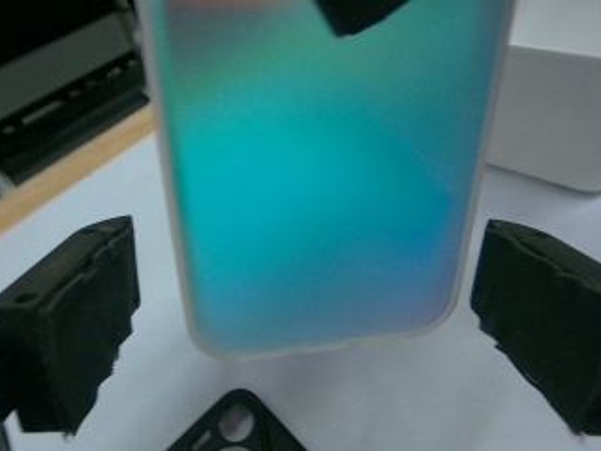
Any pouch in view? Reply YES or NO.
NO.
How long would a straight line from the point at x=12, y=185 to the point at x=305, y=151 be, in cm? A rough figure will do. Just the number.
185
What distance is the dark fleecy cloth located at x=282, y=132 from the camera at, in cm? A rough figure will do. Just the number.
No dark fleecy cloth in view.
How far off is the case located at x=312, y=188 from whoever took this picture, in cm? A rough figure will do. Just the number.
10
